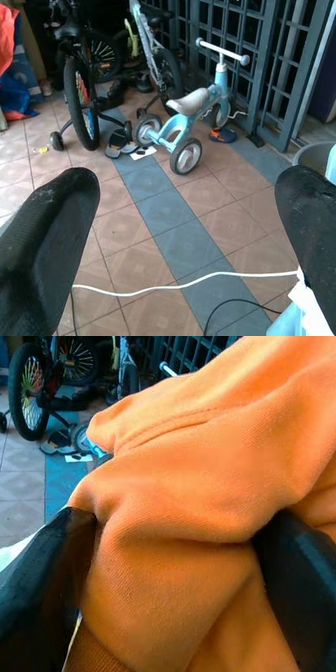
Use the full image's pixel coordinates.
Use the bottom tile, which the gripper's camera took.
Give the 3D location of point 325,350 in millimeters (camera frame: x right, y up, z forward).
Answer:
(48, 47, 89)

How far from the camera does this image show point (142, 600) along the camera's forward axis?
7.0cm

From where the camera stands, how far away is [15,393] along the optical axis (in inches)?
42.29

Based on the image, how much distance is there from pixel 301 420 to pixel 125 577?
0.211ft

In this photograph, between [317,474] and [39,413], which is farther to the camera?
[39,413]

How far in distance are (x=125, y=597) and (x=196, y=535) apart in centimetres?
2.4

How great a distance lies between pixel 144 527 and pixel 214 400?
5.0 centimetres

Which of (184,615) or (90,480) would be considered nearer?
(184,615)

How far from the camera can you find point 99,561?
0.244 ft

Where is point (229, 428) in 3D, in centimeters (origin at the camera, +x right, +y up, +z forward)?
(1.7, 2.1, 8.1)

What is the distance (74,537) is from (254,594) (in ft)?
0.176

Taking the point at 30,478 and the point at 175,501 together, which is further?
the point at 30,478

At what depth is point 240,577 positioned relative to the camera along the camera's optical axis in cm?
7.9

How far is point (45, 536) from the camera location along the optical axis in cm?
7.1

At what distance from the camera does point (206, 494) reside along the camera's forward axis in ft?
0.249

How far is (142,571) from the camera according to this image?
0.071 metres

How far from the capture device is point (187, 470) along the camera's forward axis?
80 millimetres

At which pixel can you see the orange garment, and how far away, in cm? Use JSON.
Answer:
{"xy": [207, 462], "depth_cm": 7.9}
